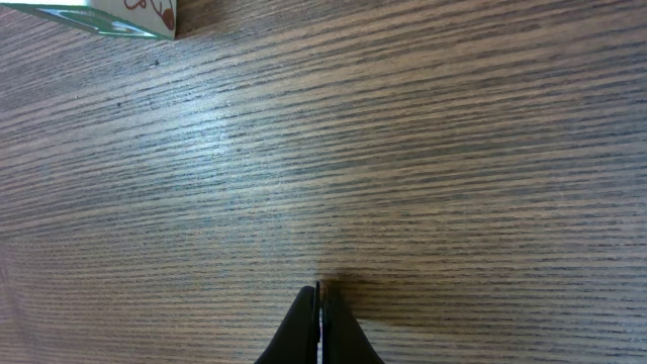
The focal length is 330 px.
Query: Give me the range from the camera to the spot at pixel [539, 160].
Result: 79 millimeters
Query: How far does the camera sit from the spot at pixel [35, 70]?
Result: 118 millimeters
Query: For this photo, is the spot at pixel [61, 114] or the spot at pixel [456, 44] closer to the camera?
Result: the spot at pixel [456, 44]
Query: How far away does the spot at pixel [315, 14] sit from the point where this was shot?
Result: 88 millimeters
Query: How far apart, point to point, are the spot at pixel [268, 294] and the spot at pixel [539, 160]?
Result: 86 millimeters
